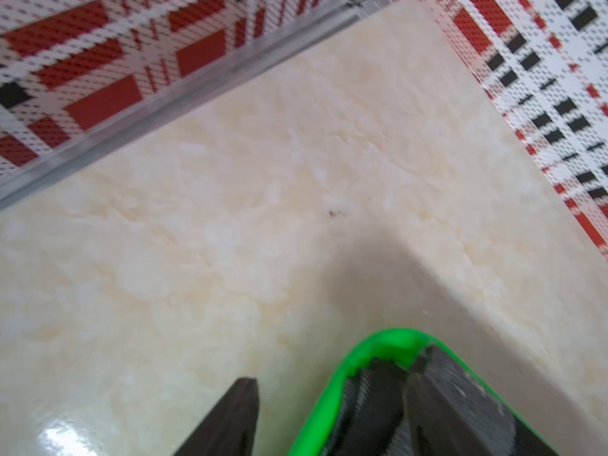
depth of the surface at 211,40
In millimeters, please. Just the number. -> 340
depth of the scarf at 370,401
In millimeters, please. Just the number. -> 179
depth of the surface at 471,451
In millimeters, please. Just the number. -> 59
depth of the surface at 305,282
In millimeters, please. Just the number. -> 295
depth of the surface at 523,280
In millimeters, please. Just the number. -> 371
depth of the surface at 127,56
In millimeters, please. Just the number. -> 290
